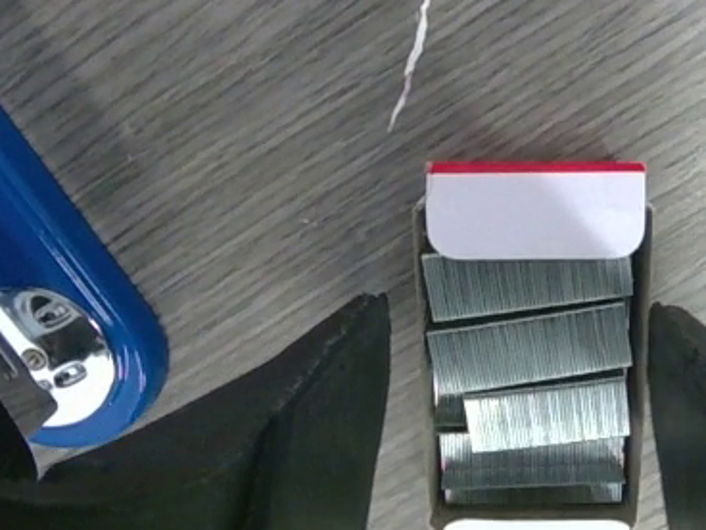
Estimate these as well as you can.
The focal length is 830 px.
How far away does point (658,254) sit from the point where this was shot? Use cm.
14.7 cm

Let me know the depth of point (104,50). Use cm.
15.1 cm

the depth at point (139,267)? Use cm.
16.7 cm

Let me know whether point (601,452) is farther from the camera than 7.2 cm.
yep

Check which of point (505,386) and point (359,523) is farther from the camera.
point (505,386)

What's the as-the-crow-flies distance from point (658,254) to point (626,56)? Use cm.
3.7 cm

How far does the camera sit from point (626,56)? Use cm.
13.4 cm

